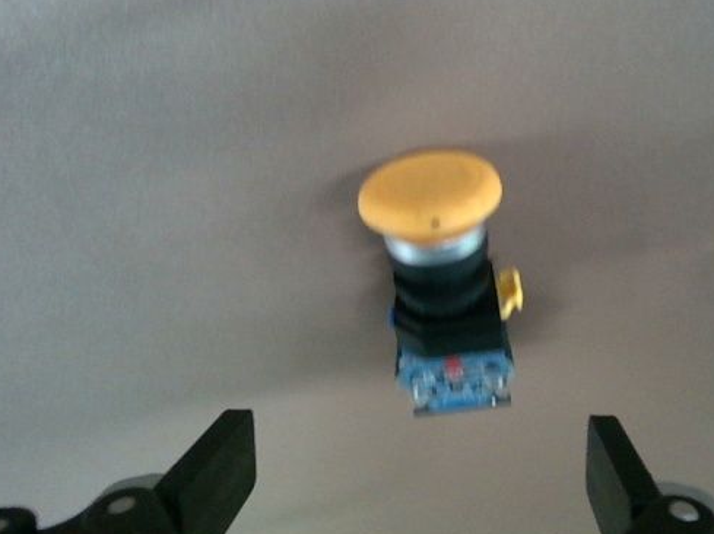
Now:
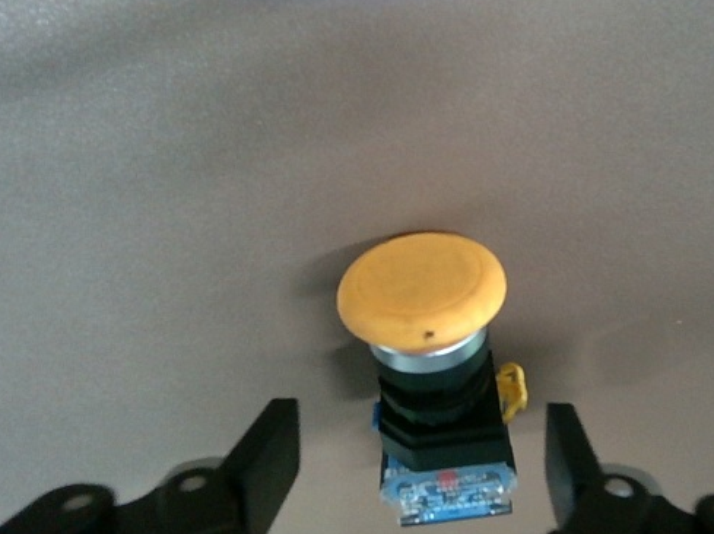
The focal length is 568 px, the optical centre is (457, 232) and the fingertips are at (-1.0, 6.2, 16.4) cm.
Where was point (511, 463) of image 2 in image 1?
[509, 354]
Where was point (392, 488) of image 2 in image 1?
[405, 377]
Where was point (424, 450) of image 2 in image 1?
[432, 339]
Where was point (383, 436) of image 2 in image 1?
[397, 331]
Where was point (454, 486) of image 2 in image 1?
[459, 375]
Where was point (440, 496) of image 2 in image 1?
[447, 386]
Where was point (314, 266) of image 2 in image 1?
[336, 182]
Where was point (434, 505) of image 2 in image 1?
[442, 395]
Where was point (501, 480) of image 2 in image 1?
[500, 371]
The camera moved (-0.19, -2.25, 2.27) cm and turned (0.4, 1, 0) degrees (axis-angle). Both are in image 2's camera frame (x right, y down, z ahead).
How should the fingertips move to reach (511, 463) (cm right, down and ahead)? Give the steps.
Match in image 1: (509, 354)
Lens distortion: small
Corrected for the turn = (509, 354) rotated by (-0.4, -1, 0) degrees = (499, 358)
Parallax in y = 358 - 463 = -105 px
Pixels from centre = 358 - 232 = 126 px
Depth = (focal length * move down - pixels from centre * move ahead) / parallax = (568 * (-2.25) - 126 * 2.27) / (-105) = (-1278 - 286.02) / (-105) = -1564.02 / (-105) = 14.9 cm
Right of the camera = (x - centre x) * depth / focal length = (511 - 457) * 14.9 / 568 = 1.4 cm
Down from the camera = (y - centre y) * depth / focal length = (463 - 232) * 14.9 / 568 = 6.1 cm
Offset = (right, down, depth) - fingertips = (1.4, 6.1, 14.9) - (-1.0, 6.2, 16.4) = (2.4, -0.1, -1.5) cm
If I closed now, would that point be between the fingertips? maybe
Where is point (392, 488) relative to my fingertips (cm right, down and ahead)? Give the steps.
Match in image 1: (405, 377)
Lens distortion: small
Corrected for the turn = (405, 377) rotated by (-0.4, -1, 0) degrees = (395, 381)
Parallax in y = 381 - 488 = -107 px
Pixels from centre = 381 - 232 = 149 px
Depth = (focal length * move down - pixels from centre * move ahead) / parallax = (568 * (-2.25) - 149 * 2.27) / (-107) = (-1278 - 338.23) / (-107) = -1616.23 / (-107) = 15.1 cm
Right of the camera = (x - centre x) * depth / focal length = (392 - 457) * 15.1 / 568 = -1.7 cm
Down from the camera = (y - centre y) * depth / focal length = (488 - 232) * 15.1 / 568 = 6.8 cm
Offset = (right, down, depth) - fingertips = (-1.7, 6.8, 15.1) - (-1.0, 6.2, 16.4) = (-0.7, 0.6, -1.3) cm
If I closed now, would that point be between the fingertips? yes
